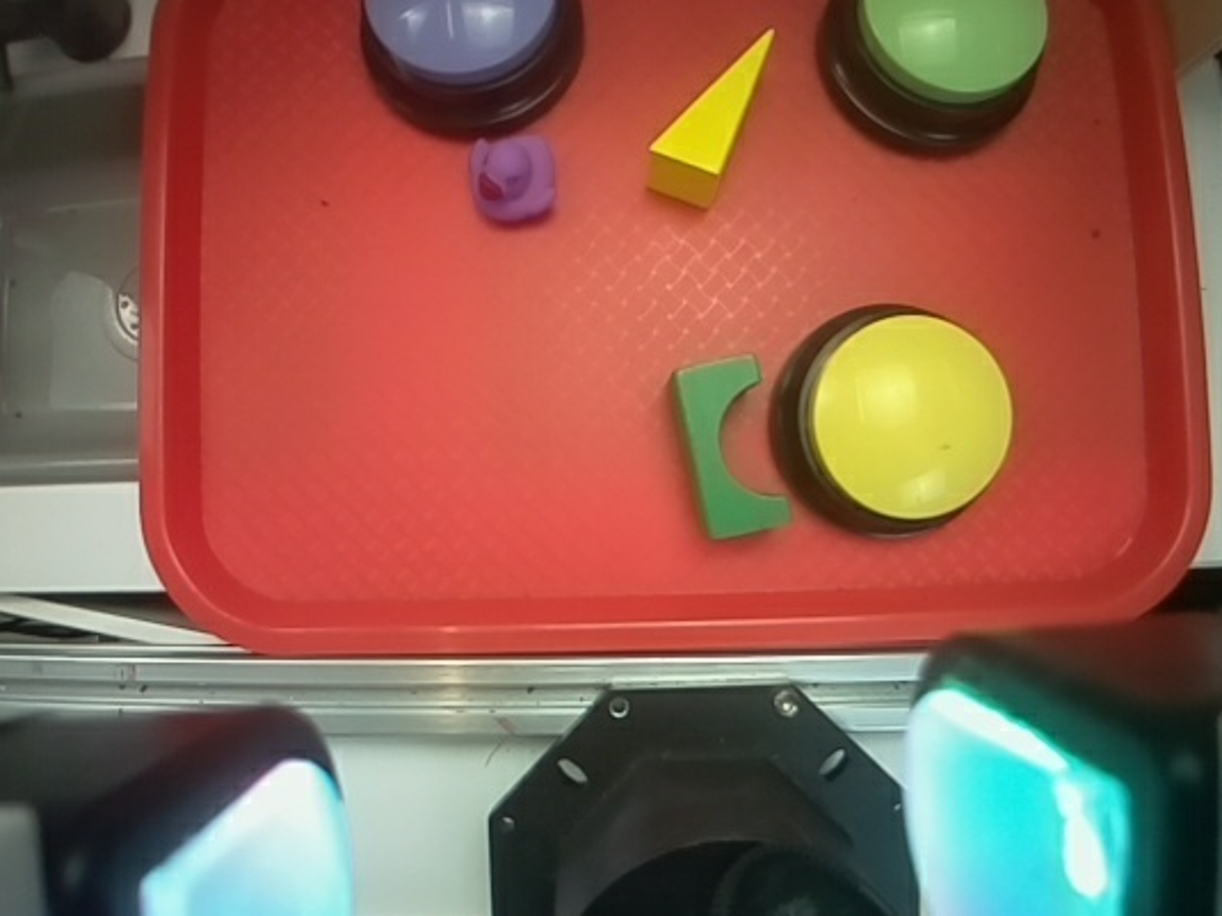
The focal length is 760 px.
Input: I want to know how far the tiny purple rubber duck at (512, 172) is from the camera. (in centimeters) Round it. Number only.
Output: 27
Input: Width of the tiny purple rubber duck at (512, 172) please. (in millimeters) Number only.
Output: 30
